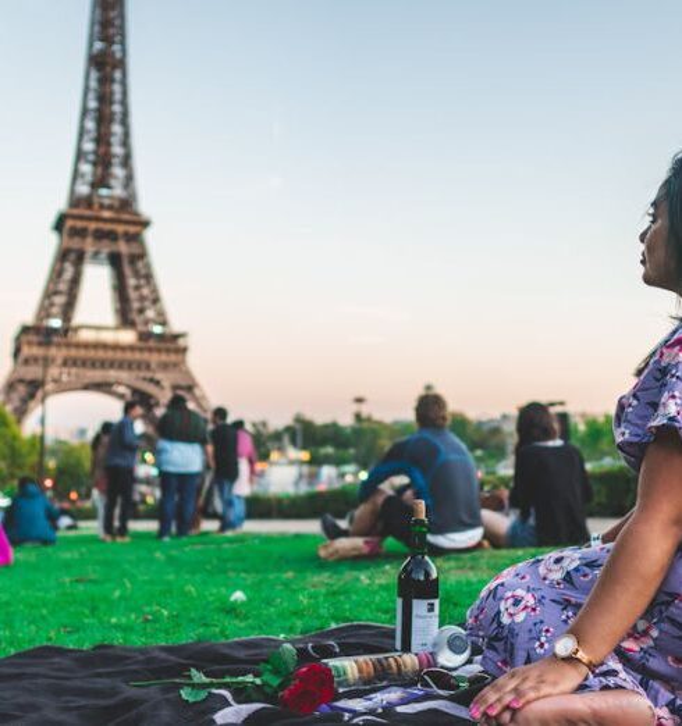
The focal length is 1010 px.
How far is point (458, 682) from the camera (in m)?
2.994
